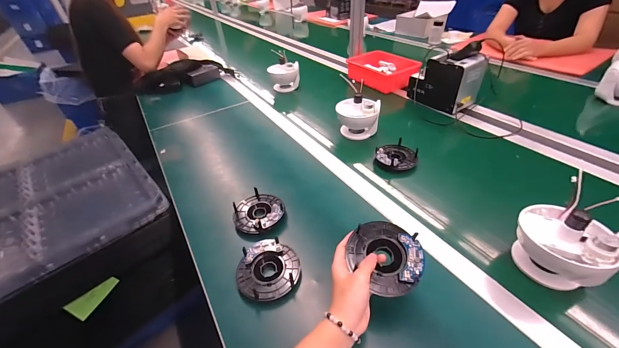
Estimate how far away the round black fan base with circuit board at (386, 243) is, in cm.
37.2
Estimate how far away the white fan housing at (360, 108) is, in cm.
76.9
